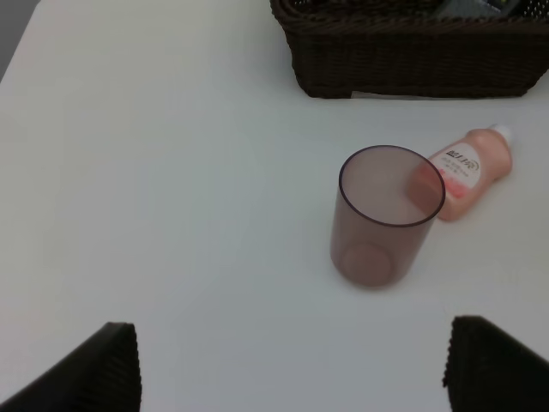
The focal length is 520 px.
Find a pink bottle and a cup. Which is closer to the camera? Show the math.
Pink bottle: pixel (468, 171), depth ≈ 42.2 cm
Cup: pixel (388, 215), depth ≈ 38.3 cm
Comparison: 38.3 < 42.2
Closer: cup
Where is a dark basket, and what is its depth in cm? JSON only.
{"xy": [413, 51], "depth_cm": 46.9}
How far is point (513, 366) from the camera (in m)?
0.095
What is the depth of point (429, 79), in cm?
50.1
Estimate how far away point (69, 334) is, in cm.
36.6
